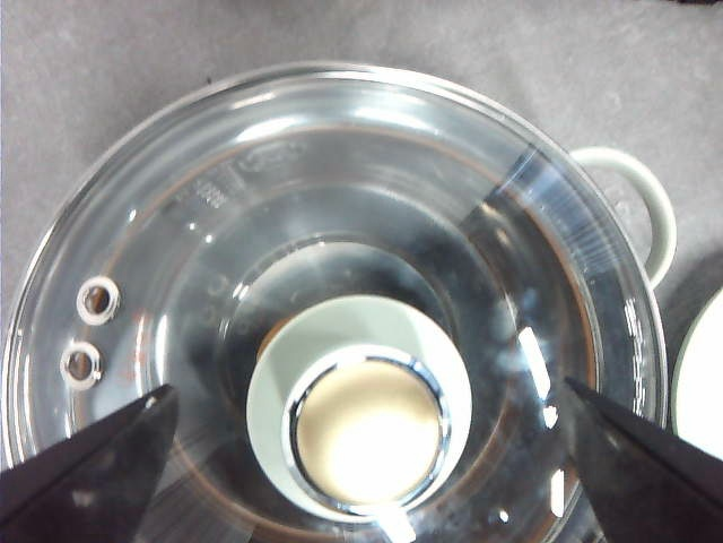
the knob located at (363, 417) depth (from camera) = 13.5 centimeters
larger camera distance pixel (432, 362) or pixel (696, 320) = pixel (696, 320)
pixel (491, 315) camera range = 28.7 centimeters
